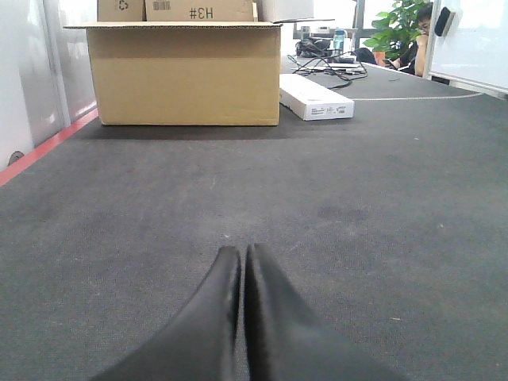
Input: How far is the cardboard box from me, looking through this camera, in centimetres? Tell me briefly.
Output: It's 94.4 cm away.
